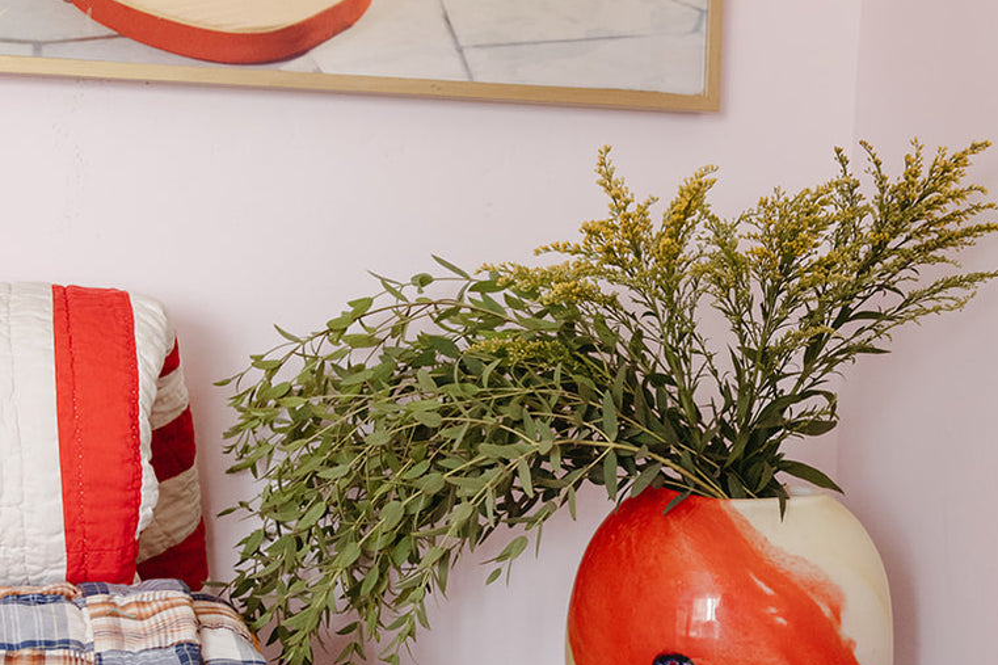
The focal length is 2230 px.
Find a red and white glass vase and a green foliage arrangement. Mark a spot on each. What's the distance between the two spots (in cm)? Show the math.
Red and white glass vase: pixel (728, 656), depth ≈ 172.7 cm
Green foliage arrangement: pixel (573, 387), depth ≈ 174.7 cm
Difference in the image plane ≈ 24.1 cm
Depth difference = 174.7 - 172.7 = 2.0 cm
Straight-line distance = √(difference in the image plane² + depth difference²) = √(24.1² + 2.0²) = 24.2 cm
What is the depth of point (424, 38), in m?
2.00
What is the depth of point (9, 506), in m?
1.70
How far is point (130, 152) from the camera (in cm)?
193.1
